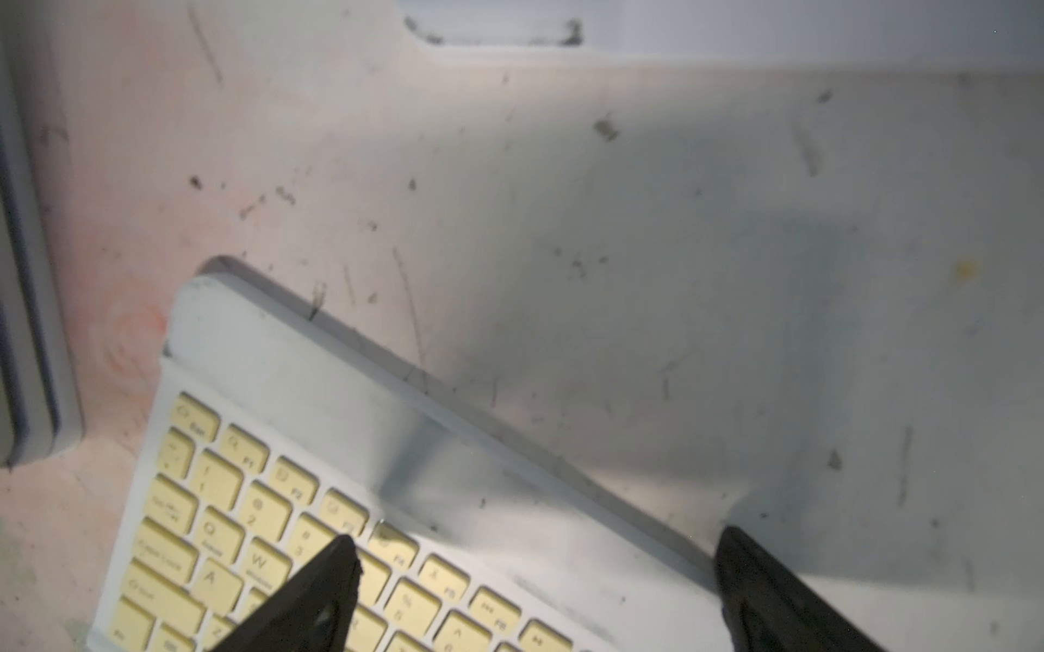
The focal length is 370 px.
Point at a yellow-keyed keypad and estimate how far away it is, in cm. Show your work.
Position in the image: (193, 417)
Endpoints: (173, 406), (216, 432)
Apparent span = sqrt((216 - 173)^2 + (432 - 406)^2) = 50 px
True span ≈ 1.6 cm
Distance from the camera = focal length * true span / apparent span = 370 * 1.6 / 50 = 11.8 cm
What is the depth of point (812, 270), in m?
0.08
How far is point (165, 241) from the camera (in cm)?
10.4
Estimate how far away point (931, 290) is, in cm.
7.7
